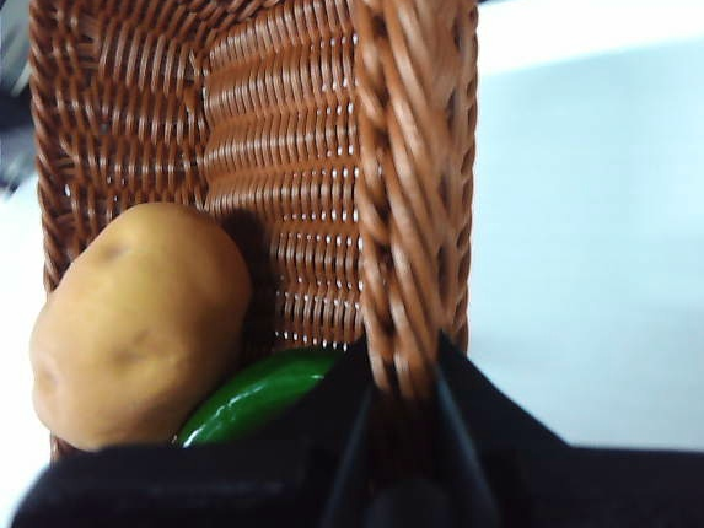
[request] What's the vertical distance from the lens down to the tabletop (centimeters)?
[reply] 31.1
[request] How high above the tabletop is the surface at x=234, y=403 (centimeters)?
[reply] 19.0
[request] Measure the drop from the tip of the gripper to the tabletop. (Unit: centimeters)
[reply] 20.6
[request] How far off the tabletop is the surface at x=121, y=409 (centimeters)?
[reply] 21.0
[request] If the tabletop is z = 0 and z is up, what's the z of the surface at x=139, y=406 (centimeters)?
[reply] 20.6
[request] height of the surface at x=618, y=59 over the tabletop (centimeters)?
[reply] 0.0
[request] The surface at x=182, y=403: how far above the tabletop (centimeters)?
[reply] 19.4
